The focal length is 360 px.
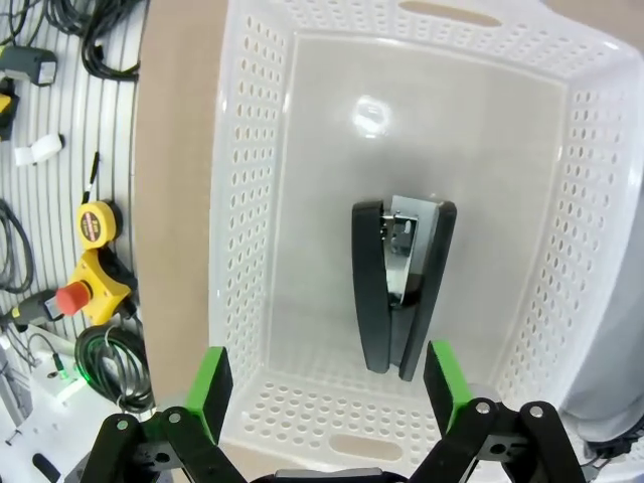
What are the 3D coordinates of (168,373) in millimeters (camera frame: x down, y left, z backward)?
(122, 149, -319)

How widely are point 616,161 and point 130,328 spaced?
580 mm

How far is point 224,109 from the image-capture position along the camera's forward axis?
0.161 meters

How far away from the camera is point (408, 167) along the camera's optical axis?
0.737 feet

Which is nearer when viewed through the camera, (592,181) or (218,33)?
(592,181)

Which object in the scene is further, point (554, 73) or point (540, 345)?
point (540, 345)

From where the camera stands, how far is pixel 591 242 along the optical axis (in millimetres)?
169

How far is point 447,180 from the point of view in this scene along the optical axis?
222 mm

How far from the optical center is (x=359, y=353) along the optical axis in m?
0.270

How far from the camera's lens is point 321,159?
23.4 cm

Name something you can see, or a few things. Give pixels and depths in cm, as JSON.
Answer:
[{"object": "perforated basket walls", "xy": [243, 201], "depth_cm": 20.3}, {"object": "stapler", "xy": [397, 287], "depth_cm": 22.9}]

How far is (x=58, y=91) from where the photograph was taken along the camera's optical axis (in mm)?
398

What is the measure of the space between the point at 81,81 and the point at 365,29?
16.70 inches

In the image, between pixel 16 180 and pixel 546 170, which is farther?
pixel 16 180

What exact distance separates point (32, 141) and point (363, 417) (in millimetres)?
597

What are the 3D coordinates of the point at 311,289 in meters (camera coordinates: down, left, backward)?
(0.030, 0.008, -0.262)

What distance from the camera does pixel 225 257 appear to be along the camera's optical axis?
194 mm

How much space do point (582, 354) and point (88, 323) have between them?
637 mm
